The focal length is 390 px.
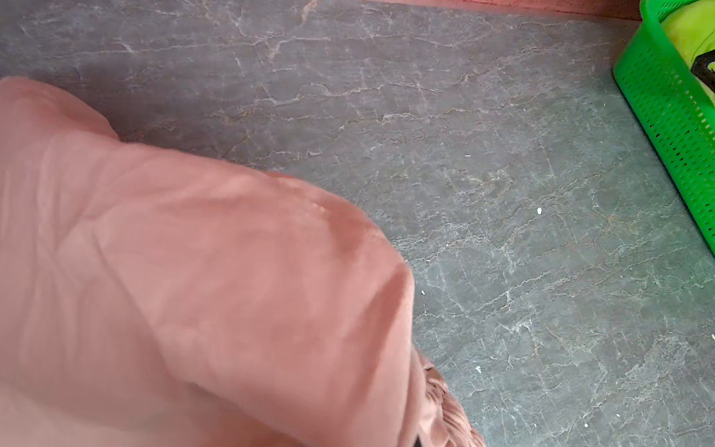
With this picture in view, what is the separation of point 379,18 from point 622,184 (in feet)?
1.18

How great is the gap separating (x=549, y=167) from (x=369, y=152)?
22.1cm

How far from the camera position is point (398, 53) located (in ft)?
1.53

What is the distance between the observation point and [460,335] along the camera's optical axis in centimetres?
35.9

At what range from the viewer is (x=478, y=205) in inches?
16.27

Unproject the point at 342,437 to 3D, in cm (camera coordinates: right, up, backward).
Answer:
(-0.3, -3.9, -7.7)

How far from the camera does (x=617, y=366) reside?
379mm

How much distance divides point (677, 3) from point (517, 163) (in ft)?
1.00

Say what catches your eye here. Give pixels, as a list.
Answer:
- pink shorts (130,264)

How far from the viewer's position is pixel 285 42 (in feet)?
1.44

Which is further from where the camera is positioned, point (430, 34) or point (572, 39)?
point (572, 39)

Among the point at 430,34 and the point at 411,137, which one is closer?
the point at 411,137

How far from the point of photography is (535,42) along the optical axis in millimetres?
526

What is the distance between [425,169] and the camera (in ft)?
1.37

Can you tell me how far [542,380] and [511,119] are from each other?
278mm

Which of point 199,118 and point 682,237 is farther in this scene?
point 682,237

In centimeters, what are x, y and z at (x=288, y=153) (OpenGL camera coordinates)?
(-6.6, 6.4, -39.0)

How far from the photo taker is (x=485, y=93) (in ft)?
1.55
